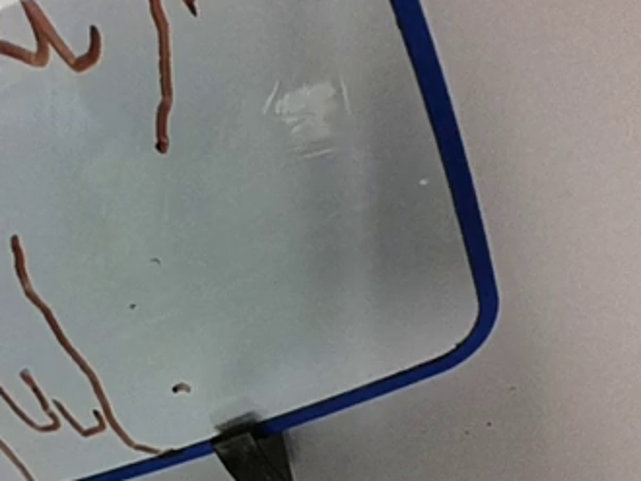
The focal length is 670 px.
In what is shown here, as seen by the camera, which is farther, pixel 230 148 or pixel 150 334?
pixel 150 334

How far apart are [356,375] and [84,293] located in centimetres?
8.2

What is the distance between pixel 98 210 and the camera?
143 millimetres

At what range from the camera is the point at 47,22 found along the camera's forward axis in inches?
4.57

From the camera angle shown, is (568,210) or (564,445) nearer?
(564,445)

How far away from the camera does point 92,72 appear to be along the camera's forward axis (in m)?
0.124

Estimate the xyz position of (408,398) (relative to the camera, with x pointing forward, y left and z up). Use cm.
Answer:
(21.3, -3.0, -5.1)

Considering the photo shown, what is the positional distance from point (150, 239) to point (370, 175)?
0.172ft

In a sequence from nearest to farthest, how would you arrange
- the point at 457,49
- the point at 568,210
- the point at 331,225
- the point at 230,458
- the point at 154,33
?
the point at 154,33 → the point at 331,225 → the point at 230,458 → the point at 568,210 → the point at 457,49

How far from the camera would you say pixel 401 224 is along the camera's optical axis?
0.528ft

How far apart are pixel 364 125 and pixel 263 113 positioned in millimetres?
22

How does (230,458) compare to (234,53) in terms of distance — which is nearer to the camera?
(234,53)

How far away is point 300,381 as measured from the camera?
0.189 m

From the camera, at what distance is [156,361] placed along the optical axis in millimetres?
174

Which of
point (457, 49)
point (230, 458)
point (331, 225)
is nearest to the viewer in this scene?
point (331, 225)

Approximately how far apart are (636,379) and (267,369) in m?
0.120

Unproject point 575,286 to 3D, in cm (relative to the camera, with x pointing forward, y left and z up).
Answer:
(21.9, -8.8, -1.4)

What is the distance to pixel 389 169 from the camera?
15.1 centimetres

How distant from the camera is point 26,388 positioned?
17.1cm

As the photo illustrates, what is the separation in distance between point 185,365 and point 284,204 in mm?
57

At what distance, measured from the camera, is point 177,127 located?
13.5cm

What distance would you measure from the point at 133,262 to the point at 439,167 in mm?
75

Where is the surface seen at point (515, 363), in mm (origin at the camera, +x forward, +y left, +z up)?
(212, -65, -39)
